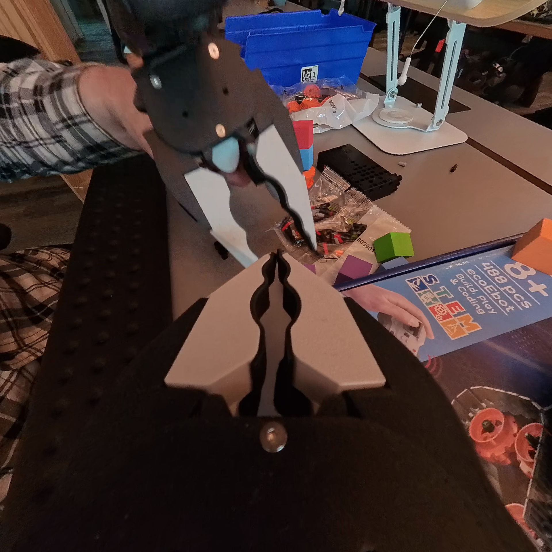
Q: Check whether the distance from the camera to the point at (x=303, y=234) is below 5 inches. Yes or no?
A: No.
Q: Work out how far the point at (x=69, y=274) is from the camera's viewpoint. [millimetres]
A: That's 226 millimetres.
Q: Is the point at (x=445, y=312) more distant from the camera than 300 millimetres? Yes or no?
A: No.
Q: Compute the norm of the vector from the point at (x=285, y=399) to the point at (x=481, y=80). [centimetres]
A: Looks like 254.5 centimetres.
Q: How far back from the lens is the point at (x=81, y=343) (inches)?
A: Depth: 7.3 inches.
